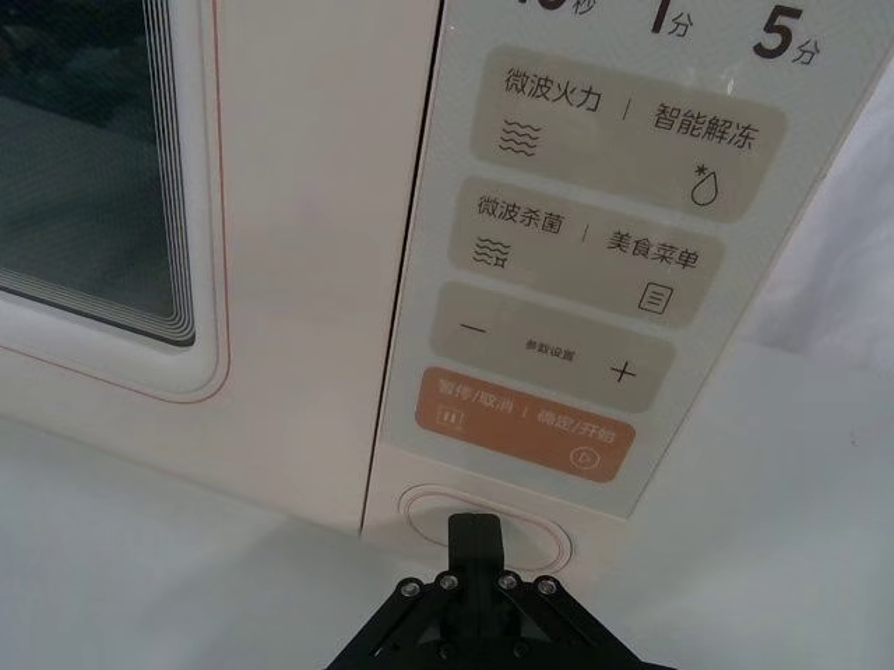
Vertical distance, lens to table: 18.7 cm
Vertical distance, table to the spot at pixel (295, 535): 0.0 cm
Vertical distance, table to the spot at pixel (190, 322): 8.4 cm
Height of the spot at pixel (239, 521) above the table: 0.0 cm
